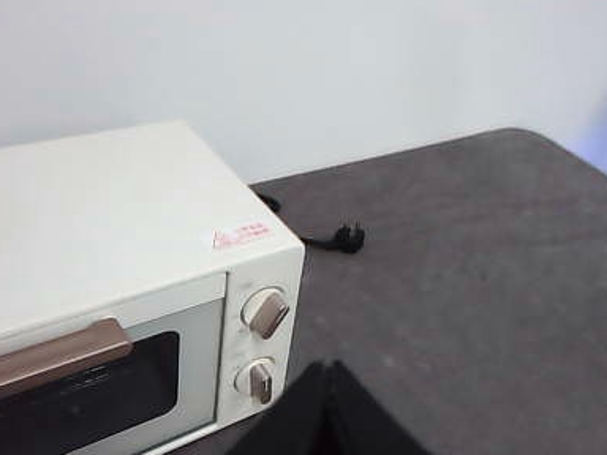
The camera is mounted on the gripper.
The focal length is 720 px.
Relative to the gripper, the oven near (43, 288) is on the left.
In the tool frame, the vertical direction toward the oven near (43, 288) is down.
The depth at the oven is 44.5 cm.
